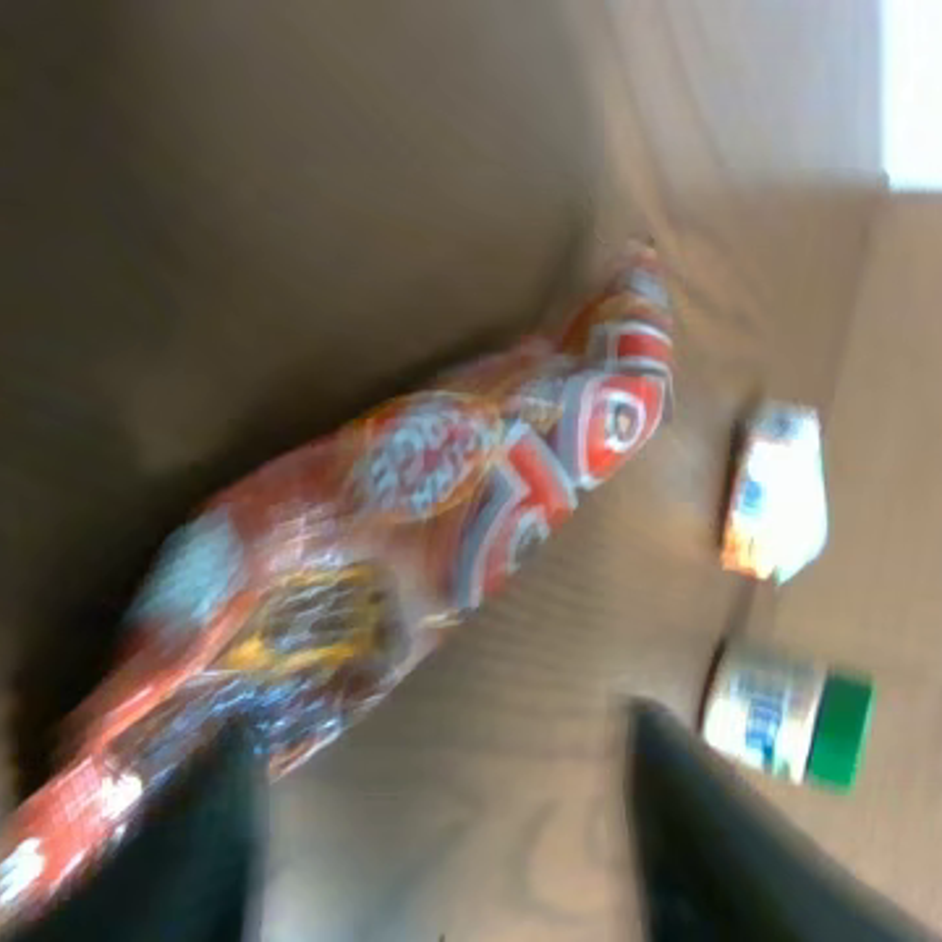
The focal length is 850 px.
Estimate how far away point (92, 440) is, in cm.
11.0
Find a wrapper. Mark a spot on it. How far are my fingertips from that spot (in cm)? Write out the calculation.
Where the fingertips would meet: pixel (427, 779), depth ≈ 9.5 cm
Wrapper: pixel (362, 561), depth ≈ 12.6 cm
Ahead = object depth − fingertip depth = 12.6 − 9.5 = 3.1 cm
Right of the fingertips ≈ -1.0 cm
Down from the fingertips ≈ -2.1 cm
Distance = √(ahead² + right² + down²) = √(3.1² + (-1.0)² + (-2.1)²) = 3.9 cm
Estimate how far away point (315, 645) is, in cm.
12.2
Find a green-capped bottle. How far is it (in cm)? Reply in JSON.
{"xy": [783, 713], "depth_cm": 47.4}
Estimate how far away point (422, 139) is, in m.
0.16
